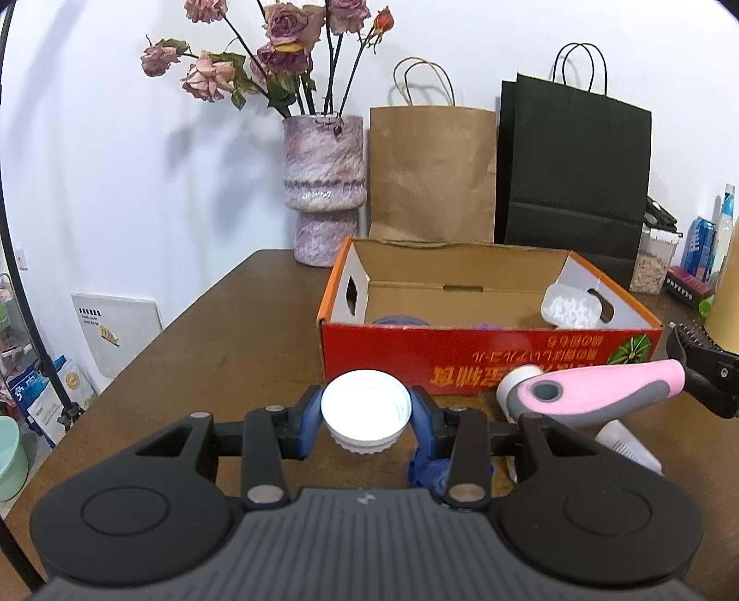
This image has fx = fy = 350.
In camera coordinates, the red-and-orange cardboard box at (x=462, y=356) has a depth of 262 millimetres.
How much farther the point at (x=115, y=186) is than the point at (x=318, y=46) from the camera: 170 millimetres.
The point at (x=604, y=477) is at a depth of 55 millimetres.
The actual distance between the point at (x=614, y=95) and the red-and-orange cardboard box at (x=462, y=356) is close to 608 millimetres.
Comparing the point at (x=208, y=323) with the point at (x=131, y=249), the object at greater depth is the point at (x=131, y=249).
